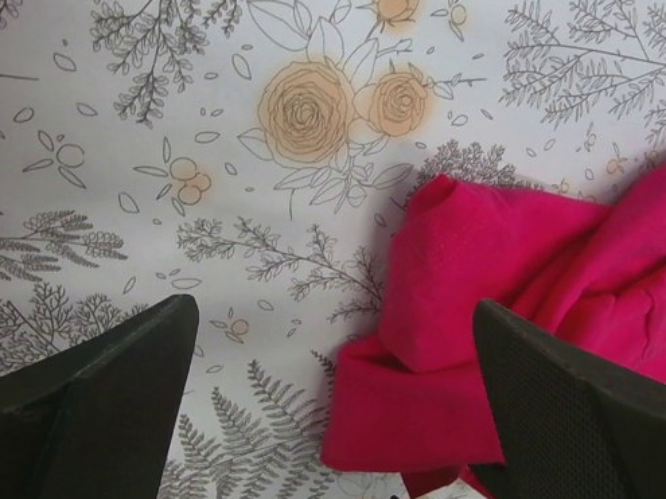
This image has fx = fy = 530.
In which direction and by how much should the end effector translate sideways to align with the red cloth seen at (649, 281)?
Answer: 179 millimeters right, approximately.
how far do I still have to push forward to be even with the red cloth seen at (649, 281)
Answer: 92 millimeters.
